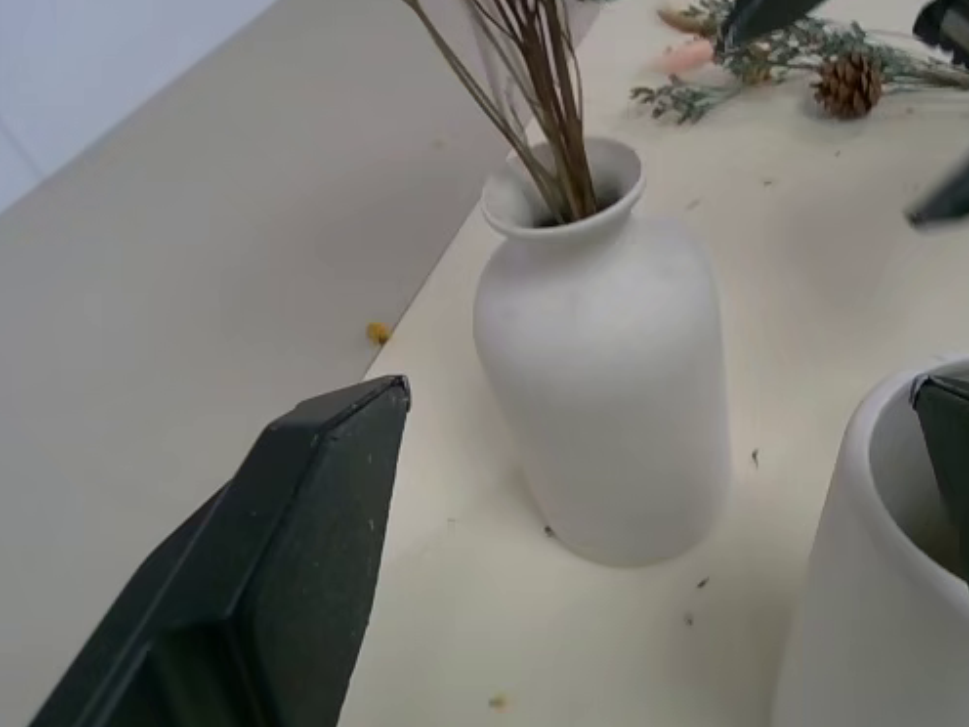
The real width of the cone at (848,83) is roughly 3.8 cm.
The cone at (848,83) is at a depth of 45.4 cm.
